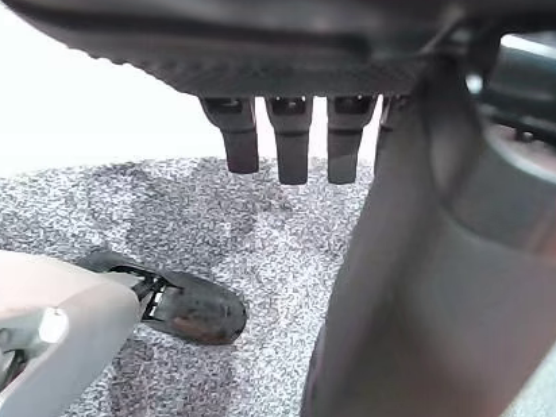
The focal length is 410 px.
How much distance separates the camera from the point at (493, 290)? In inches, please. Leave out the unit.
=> 1.9
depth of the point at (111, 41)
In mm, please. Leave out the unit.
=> 60
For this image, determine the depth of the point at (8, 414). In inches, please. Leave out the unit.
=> 6.8
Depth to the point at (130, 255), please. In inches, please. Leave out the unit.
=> 18.4
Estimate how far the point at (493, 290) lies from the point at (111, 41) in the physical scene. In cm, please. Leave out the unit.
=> 6.2
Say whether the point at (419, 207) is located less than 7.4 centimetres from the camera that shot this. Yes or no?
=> Yes
